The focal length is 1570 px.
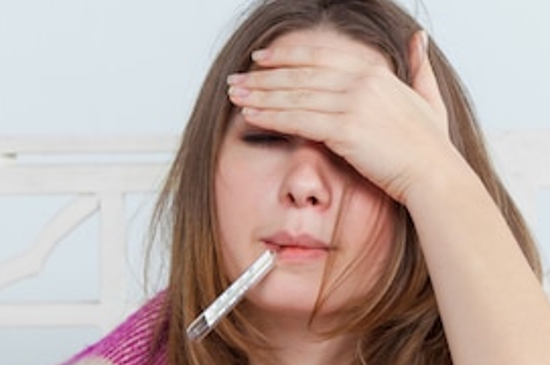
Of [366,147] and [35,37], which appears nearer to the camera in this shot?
[366,147]

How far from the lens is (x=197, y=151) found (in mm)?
1231

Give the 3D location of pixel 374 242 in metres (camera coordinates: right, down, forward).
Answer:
(0.07, 0.04, 1.15)

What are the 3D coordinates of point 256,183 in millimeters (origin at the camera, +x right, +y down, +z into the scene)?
(-13, 1, 1162)

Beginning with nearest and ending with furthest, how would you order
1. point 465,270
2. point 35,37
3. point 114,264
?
point 465,270, point 114,264, point 35,37

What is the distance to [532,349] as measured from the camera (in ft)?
3.41

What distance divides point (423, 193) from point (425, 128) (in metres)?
0.05

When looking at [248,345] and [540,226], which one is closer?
[248,345]

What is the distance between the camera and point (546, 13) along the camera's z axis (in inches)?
101

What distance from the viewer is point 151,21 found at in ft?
8.29

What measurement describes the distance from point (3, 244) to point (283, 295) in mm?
1562

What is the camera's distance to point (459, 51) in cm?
252

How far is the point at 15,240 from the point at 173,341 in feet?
4.61

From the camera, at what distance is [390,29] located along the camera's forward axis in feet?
3.96

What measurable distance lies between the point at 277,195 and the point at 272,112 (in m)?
0.06

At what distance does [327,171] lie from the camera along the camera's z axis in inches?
44.6

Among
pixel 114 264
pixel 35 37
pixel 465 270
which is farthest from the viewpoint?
pixel 35 37

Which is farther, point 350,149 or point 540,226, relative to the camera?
point 540,226

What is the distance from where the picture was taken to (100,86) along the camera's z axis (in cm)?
255

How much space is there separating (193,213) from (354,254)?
0.15 meters

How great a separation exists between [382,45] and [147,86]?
54.0 inches

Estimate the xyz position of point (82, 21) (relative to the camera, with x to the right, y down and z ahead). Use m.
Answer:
(-0.31, -0.26, 2.55)

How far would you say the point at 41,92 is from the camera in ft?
8.38
